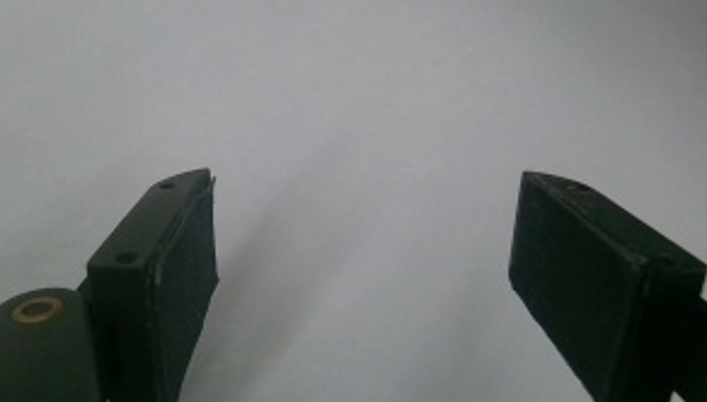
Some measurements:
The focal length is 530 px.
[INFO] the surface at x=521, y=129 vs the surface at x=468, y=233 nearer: The surface at x=468, y=233
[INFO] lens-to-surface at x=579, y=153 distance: 194 millimetres
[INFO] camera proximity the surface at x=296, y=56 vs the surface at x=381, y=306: The surface at x=381, y=306
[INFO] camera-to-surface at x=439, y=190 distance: 167 millimetres
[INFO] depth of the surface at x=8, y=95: 131 millimetres
